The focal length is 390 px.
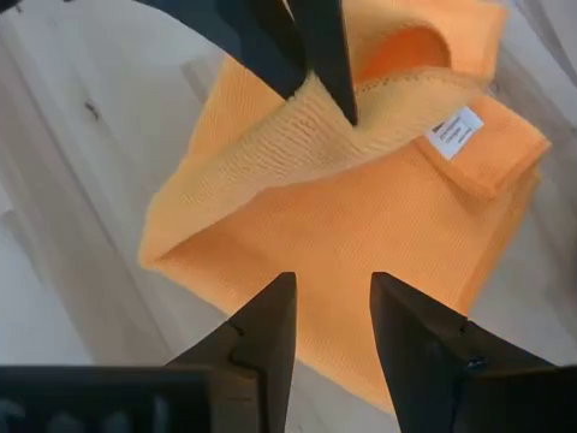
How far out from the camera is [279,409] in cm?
7.4

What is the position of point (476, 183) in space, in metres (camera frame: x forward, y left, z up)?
(0.198, -0.097, 0.017)

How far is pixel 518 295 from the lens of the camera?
20.7 centimetres

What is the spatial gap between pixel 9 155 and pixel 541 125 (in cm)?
29.6

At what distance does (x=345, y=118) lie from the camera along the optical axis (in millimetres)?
114

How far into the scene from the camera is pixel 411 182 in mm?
207

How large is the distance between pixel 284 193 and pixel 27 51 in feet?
0.53

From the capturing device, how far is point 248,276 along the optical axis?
0.629 ft

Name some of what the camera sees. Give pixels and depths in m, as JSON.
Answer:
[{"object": "small white label", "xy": [457, 130], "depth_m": 0.201}, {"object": "towel", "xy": [331, 205], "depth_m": 0.203}]

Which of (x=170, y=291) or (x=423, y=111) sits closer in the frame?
(x=423, y=111)

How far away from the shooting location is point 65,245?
20.0 centimetres

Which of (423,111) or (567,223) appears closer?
(423,111)

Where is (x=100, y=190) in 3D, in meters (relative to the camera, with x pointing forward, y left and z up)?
(0.206, 0.098, 0.013)

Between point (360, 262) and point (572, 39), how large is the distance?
0.632ft

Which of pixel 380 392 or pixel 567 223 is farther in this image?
pixel 567 223

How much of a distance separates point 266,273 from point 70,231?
103 millimetres

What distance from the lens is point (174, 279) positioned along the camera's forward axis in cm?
18.8

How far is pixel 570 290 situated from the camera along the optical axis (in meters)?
0.21
